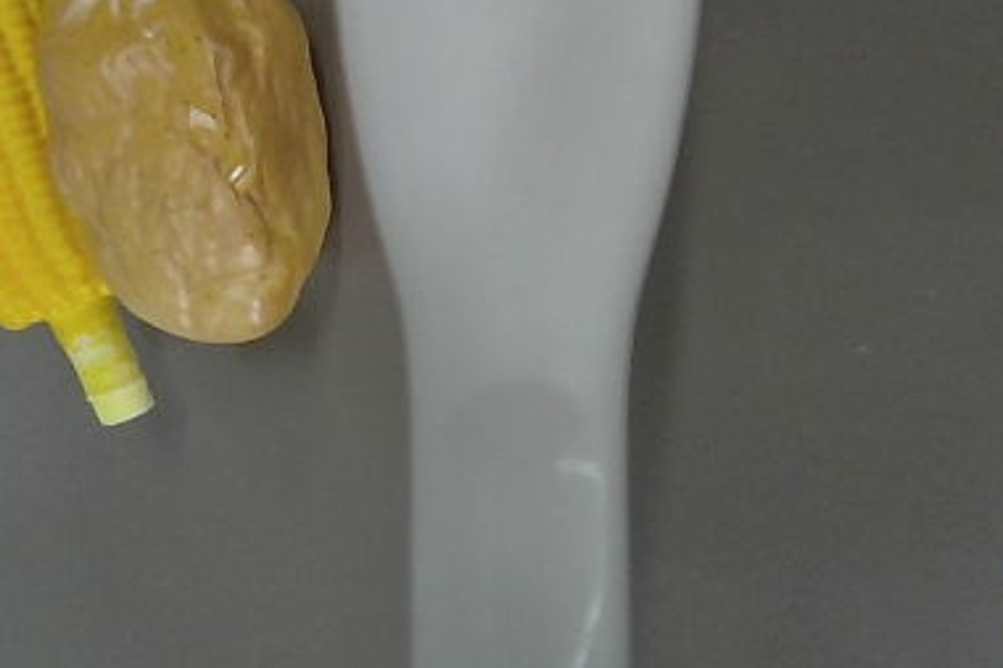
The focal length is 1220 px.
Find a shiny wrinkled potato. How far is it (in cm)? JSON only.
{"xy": [186, 125], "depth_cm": 25.1}
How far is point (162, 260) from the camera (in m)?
0.263
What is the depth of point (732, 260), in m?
0.252
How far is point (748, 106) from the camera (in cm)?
24.4
